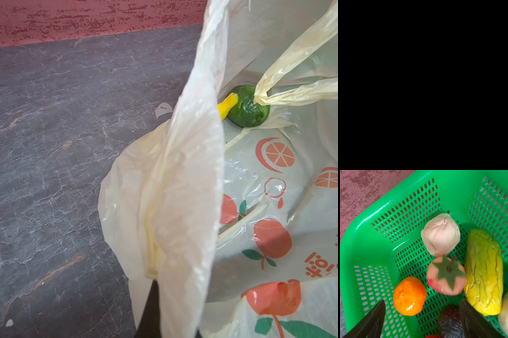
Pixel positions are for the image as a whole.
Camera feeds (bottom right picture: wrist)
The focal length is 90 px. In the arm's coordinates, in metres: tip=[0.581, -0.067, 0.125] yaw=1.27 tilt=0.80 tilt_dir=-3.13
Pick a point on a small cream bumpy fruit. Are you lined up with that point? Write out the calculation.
Small cream bumpy fruit: pixel (440, 234)
Where the gripper would land, going straight down: (435, 293)
Offset right in the image ≈ 0.022 m
Offset up in the image ≈ 0.087 m
Image right, in the arm's axes = (cos(yaw), sin(yaw)) = (cos(1.27), sin(1.27)) = (0.296, 0.955)
Image up, in the arm's axes = (-sin(yaw), cos(yaw)) = (-0.955, 0.296)
Move = offset right * image right + offset up * image up = 0.022 * (0.296, 0.955) + 0.087 * (-0.955, 0.296) = (-0.077, 0.047) m
Target = tip + move = (0.581, -0.067) + (-0.077, 0.047) = (0.504, -0.020) m
Length of the move = sqrt((-0.077)^2 + 0.047^2) = 0.090 m
Lined up (within 0.02 m)? 0.090 >= 0.02, so no
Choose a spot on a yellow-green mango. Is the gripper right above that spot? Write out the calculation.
Yellow-green mango: pixel (484, 271)
Where the gripper would land, going straight down: (435, 293)
Offset right in the image ≈ 0.077 m
Offset up in the image ≈ 0.033 m
Image right, in the arm's axes = (cos(yaw), sin(yaw)) = (cos(1.27), sin(1.27)) = (0.296, 0.955)
Image up, in the arm's axes = (-sin(yaw), cos(yaw)) = (-0.955, 0.296)
Move = offset right * image right + offset up * image up = 0.077 * (0.296, 0.955) + 0.033 * (-0.955, 0.296) = (-0.009, 0.083) m
Target = tip + move = (0.581, -0.067) + (-0.009, 0.083) = (0.572, 0.016) m
Length of the move = sqrt((-0.009)^2 + 0.083^2) = 0.083 m
Lined up (within 0.02 m)? 0.083 >= 0.02, so no
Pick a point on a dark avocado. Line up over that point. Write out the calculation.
Dark avocado: pixel (448, 321)
Where the gripper would land, going straight down: (435, 293)
Offset right in the image ≈ 0.024 m
Offset up in the image ≈ -0.026 m
Image right, in the arm's axes = (cos(yaw), sin(yaw)) = (cos(1.27), sin(1.27)) = (0.296, 0.955)
Image up, in the arm's axes = (-sin(yaw), cos(yaw)) = (-0.955, 0.296)
Move = offset right * image right + offset up * image up = 0.024 * (0.296, 0.955) + (-0.026) * (-0.955, 0.296) = (0.032, 0.015) m
Target = tip + move = (0.581, -0.067) + (0.032, 0.015) = (0.613, -0.052) m
Length of the move = sqrt(0.032^2 + 0.015^2) = 0.035 m
Lined up before the move (within 0.02 m)? 0.035 >= 0.02, so no
